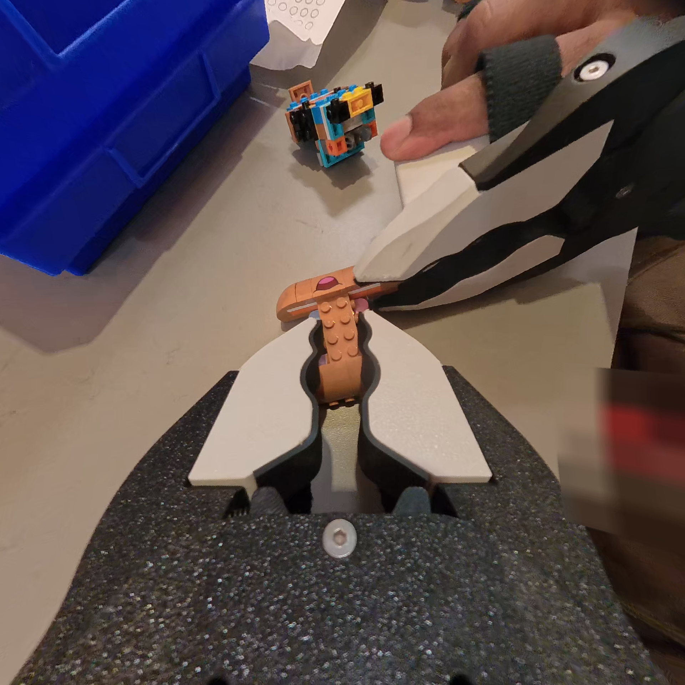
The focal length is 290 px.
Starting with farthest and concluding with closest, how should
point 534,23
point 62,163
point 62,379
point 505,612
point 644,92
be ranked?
point 62,379
point 62,163
point 534,23
point 644,92
point 505,612

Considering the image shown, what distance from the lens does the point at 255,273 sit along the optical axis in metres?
0.170

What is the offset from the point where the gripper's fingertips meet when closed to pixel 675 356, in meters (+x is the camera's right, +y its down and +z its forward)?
(0.182, 0.017, 0.013)

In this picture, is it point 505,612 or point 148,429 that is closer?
point 505,612

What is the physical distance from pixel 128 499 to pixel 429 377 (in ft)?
0.265

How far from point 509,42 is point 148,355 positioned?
0.686ft

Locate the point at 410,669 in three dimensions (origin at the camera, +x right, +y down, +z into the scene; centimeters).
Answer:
(0.9, 4.2, 3.7)

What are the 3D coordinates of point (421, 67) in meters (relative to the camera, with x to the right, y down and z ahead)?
(0.061, -0.214, 0.224)

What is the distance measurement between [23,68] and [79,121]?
1.01 inches

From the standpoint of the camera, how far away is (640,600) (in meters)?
0.135

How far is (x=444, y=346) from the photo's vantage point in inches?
6.20

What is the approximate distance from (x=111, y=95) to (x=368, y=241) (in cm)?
13.8

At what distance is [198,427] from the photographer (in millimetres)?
75

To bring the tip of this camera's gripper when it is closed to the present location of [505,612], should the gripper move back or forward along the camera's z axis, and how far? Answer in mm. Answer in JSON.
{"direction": "back", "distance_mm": 102}

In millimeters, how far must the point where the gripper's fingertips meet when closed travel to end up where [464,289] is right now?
65

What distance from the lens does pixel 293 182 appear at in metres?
0.190

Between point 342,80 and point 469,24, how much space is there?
147 millimetres

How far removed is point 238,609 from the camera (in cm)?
4.2

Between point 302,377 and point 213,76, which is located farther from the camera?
point 213,76

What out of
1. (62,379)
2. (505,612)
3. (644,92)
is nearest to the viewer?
(505,612)

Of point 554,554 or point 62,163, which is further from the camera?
point 62,163

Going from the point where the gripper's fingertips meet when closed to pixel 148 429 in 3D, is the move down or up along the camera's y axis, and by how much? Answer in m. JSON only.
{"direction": "down", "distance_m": 0.053}

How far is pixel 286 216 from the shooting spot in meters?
0.183

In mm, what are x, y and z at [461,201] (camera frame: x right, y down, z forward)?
(40, -48, 97)

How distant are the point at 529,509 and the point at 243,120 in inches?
10.52

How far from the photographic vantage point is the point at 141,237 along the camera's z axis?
177 mm

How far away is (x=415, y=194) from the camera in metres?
0.114
